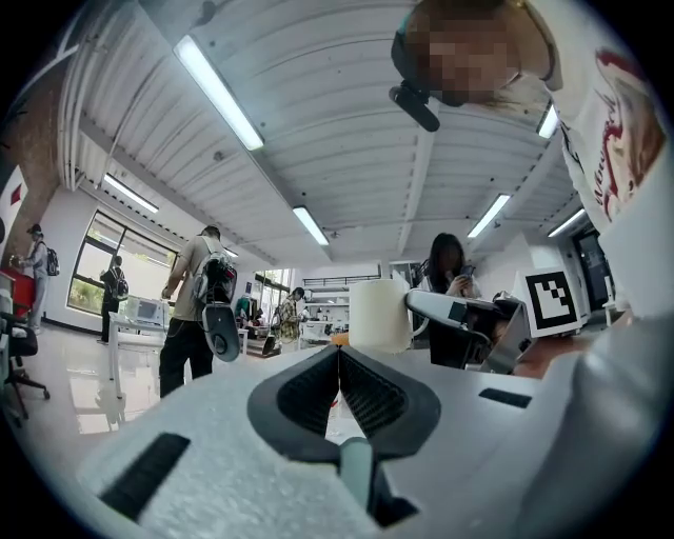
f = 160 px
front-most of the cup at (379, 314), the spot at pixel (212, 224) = cup at (379, 314)
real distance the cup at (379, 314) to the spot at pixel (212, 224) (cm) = 396.8
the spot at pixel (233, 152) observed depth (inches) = 61.1
